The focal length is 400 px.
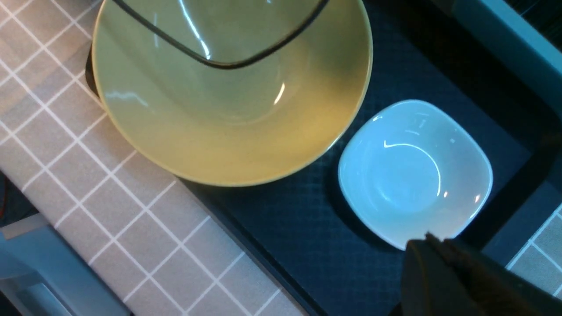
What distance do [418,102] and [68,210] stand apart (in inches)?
13.76

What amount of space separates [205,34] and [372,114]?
18.6 centimetres

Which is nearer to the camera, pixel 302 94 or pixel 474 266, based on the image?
pixel 474 266

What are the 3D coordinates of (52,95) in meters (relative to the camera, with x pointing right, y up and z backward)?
(-0.237, 0.071, -0.401)

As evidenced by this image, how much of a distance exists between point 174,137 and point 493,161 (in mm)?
310

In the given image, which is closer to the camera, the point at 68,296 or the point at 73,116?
the point at 73,116

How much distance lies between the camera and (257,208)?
1.264ft

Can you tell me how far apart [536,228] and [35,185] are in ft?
1.554

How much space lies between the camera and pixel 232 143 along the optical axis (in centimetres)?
37.0

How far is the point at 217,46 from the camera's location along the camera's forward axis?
404 mm

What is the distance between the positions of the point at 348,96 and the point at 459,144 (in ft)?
0.416

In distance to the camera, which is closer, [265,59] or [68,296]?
[265,59]

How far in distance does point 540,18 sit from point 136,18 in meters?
0.403

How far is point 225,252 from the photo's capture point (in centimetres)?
38.3

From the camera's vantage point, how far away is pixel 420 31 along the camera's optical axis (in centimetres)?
41.8

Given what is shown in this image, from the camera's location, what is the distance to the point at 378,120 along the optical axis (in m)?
0.373

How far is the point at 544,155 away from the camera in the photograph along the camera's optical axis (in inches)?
15.42

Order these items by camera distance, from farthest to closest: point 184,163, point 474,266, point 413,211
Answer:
point 413,211, point 184,163, point 474,266

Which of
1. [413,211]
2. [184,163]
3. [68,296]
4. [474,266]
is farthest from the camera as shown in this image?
[68,296]

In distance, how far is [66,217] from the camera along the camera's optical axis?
384mm

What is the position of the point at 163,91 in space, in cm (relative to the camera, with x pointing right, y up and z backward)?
(-12.0, 7.0, -38.0)

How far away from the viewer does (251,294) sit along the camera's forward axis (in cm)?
37.7

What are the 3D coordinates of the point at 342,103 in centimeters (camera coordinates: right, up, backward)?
(4.4, 5.1, -33.1)
